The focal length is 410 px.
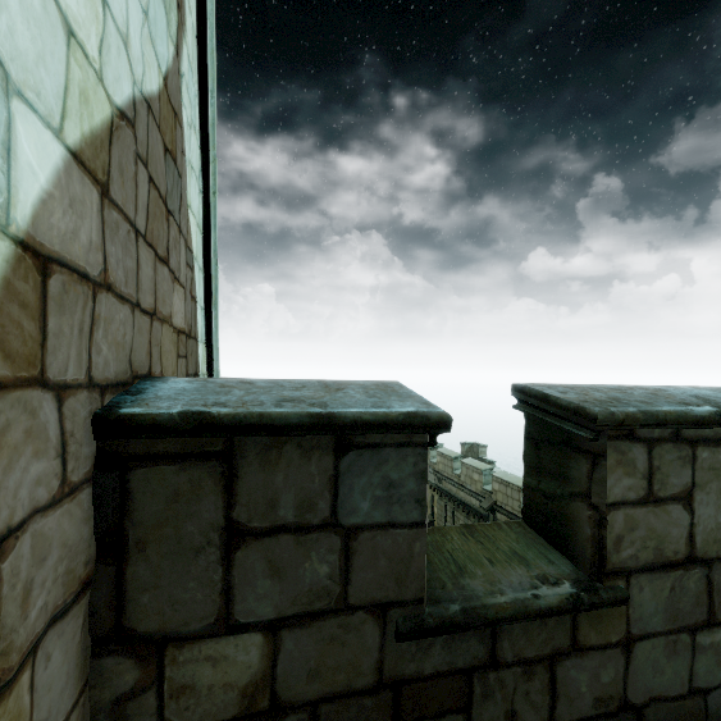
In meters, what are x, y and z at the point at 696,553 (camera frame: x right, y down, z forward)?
(1.72, 1.00, 2.03)

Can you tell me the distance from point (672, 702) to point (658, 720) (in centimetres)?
11

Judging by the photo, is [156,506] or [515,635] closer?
[156,506]

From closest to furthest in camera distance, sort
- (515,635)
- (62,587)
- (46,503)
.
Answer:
(46,503) < (62,587) < (515,635)

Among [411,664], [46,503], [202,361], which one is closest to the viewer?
[46,503]

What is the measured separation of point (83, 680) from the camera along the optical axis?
51.5 inches

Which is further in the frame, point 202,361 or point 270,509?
point 202,361

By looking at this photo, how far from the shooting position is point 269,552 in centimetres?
151

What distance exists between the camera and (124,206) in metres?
1.65

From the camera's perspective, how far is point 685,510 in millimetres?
2015

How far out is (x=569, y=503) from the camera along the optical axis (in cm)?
208

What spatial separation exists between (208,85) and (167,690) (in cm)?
409

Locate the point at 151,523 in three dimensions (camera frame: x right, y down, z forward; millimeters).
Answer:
(-721, 566, 1417)

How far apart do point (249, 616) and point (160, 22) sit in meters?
2.84

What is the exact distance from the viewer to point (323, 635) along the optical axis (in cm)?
155

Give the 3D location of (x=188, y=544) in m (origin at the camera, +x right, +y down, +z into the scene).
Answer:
(-0.61, 0.66, 1.44)

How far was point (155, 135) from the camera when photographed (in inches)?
83.7

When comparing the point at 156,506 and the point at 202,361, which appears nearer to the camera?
the point at 156,506

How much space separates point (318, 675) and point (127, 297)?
65.6 inches

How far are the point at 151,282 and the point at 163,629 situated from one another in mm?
1532

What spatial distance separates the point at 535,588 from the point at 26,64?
8.17 ft

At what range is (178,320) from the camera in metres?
2.82

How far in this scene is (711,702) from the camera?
2035mm
